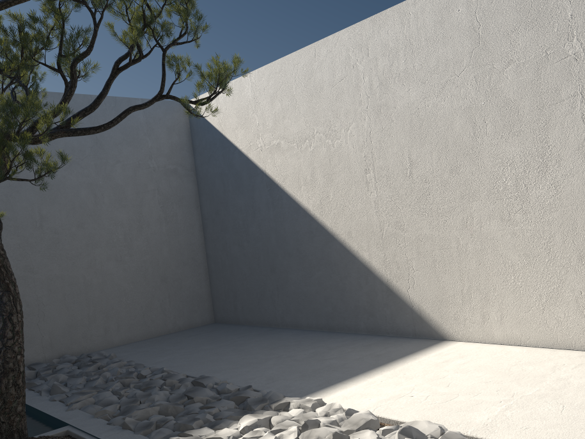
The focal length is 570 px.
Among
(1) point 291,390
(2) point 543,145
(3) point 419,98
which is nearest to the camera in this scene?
(1) point 291,390

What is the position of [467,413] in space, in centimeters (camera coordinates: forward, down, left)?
(287, 100, -91)

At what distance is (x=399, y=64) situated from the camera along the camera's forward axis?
186 inches

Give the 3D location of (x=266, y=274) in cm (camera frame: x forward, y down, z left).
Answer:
(620, 61, 29)

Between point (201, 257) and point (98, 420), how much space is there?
11.7ft

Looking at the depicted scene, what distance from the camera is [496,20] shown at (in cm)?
410

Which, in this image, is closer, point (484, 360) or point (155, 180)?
point (484, 360)

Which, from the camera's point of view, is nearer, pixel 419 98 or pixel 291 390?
pixel 291 390

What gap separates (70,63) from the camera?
2355mm

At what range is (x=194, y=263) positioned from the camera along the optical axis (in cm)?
690

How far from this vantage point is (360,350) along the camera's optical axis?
4574mm

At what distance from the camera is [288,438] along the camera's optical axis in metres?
2.80

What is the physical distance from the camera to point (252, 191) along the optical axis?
6250 millimetres

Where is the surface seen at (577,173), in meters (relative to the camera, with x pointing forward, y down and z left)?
(3.76, -0.30, -1.88)

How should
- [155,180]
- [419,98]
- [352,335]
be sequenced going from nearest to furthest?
[419,98] → [352,335] → [155,180]

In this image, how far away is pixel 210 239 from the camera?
6934mm

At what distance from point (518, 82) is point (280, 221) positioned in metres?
2.76

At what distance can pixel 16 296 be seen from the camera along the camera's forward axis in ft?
9.17

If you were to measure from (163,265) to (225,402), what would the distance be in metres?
3.42

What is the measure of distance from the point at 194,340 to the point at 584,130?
410 cm

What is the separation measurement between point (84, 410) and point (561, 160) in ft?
11.9

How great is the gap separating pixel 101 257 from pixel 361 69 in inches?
132

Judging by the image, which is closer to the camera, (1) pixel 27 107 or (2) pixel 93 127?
(1) pixel 27 107
